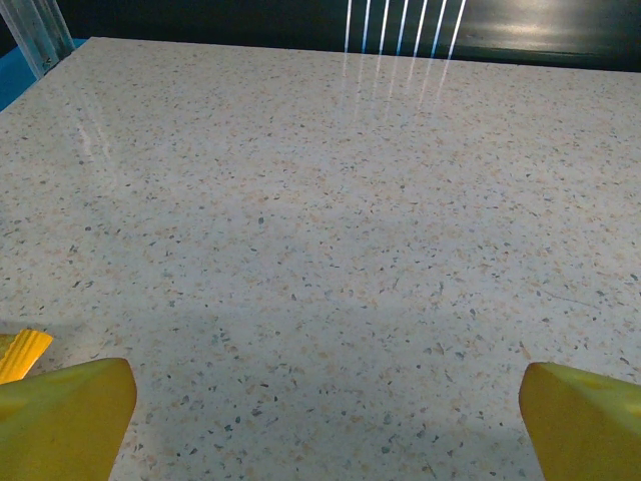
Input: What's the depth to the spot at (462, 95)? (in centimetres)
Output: Close to 34.5 centimetres.
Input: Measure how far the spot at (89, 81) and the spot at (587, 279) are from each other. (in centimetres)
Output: 40.6 centimetres
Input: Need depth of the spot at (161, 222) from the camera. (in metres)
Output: It's roughly 0.228 metres from the lens.
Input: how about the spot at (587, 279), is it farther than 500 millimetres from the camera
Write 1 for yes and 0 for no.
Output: 0
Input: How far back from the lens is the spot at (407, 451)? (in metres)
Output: The spot at (407, 451) sits about 0.151 metres away.
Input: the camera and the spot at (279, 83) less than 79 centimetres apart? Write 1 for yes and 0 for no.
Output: 1
